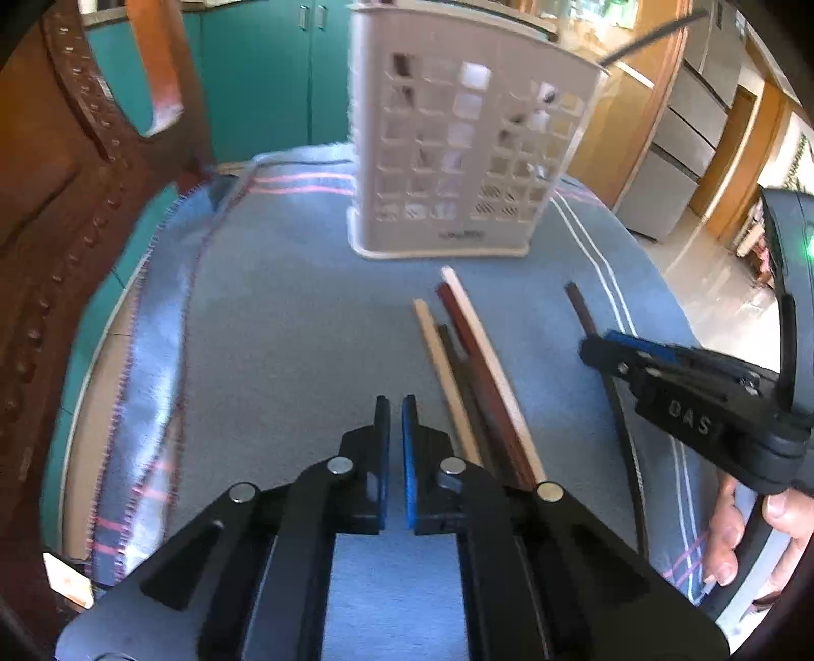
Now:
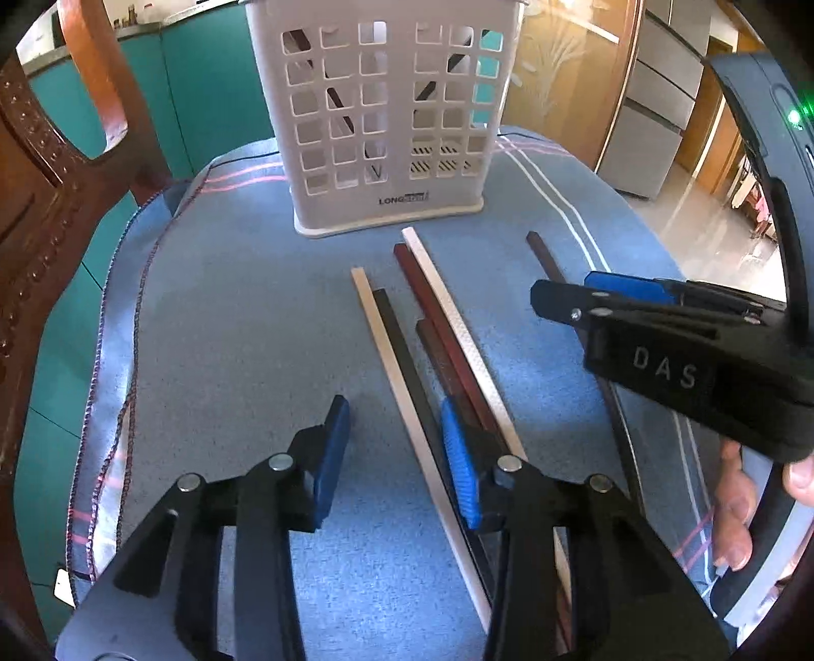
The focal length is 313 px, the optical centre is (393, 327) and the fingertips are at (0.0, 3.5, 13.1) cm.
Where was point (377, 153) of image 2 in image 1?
[450, 191]
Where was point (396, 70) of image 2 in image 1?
[486, 117]
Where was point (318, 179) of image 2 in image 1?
[389, 205]
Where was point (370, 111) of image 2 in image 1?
[454, 151]
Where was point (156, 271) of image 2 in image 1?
[206, 270]
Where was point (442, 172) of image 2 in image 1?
[502, 216]
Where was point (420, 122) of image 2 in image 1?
[495, 168]
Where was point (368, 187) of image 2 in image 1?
[433, 221]
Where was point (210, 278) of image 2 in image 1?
[265, 286]
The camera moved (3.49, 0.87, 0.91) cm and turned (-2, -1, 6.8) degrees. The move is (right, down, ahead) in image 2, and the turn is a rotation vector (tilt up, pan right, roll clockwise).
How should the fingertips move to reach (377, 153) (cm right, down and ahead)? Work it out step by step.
In image 1: (450, 191)
Lens distortion: noticeable, but triangulation still works here
Corrected for the turn = (450, 191) rotated by (2, 1, -6.8) degrees = (439, 171)
Disparity in x = 439 - 377 = 62 px
Pixels from centre = 439 - 393 = 46 px
Depth = (focal length × move right - pixels from centre × move ahead) / disparity = (313 × 3.49 - 46 × 0.91) / 62 = (1092.37 - 41.86) / 62 = 1050.51 / 62 = 16.9 cm
Right of the camera ≈ -1.0 cm
Down from the camera ≈ -10.6 cm
From the fingertips = (right, down, depth) - fingertips = (-1.0, -10.6, 16.9) - (0.0, 3.5, 13.1) = (-1.0, -14.1, 3.8) cm
Between the fingers? no
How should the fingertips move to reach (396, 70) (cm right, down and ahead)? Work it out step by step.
In image 1: (486, 117)
Lens distortion: too large to triangulate
Estimated depth ≈ 11.7 cm
Right of the camera ≈ 0.1 cm
Down from the camera ≈ -12.8 cm
From the fingertips = (right, down, depth) - fingertips = (0.1, -12.8, 11.7) - (0.0, 3.5, 13.1) = (0.1, -16.3, -1.4) cm
Between the fingers? no
